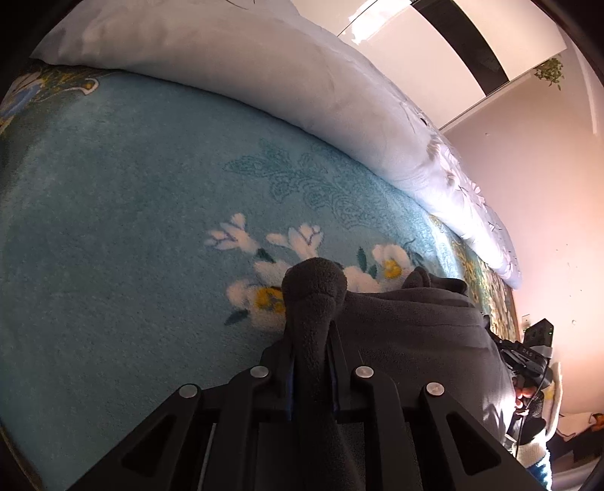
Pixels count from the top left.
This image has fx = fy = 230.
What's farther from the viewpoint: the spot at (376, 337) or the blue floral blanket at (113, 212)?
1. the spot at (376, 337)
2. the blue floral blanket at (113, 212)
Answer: 1.
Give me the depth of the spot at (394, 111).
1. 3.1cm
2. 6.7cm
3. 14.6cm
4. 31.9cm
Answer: 4.
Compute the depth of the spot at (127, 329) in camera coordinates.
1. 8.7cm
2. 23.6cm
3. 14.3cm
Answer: 1.
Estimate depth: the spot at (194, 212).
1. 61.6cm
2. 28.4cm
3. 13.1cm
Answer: 3.
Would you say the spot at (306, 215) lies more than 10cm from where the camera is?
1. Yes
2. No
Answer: 1.
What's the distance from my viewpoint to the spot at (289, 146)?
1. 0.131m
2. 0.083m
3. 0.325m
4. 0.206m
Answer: 4.
